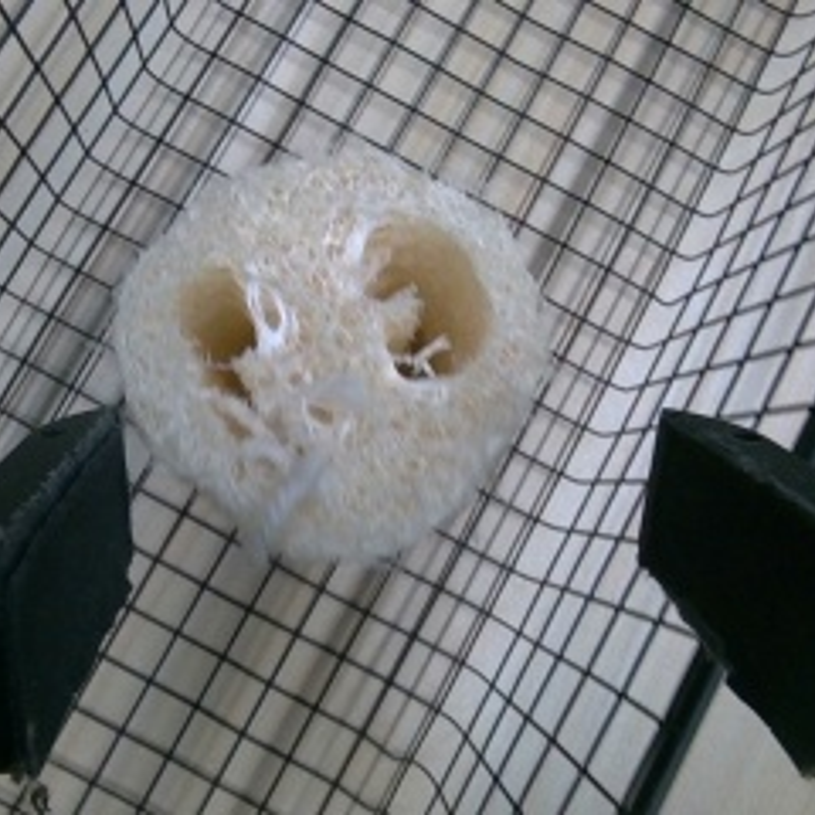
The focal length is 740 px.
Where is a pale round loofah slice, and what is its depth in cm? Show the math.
Location: (334, 348)
Opposite edges: (187, 213), (488, 477)
Size in the image = √((488 - 187)² + (477 - 213)²) = 400 px
Real size ≈ 5.8 cm
Depth = focal length × real size / size in the image = 740 × 5.8 / 400 = 10.7 cm
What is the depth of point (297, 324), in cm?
10.4
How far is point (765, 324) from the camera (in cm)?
19.5
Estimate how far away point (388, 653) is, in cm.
18.0
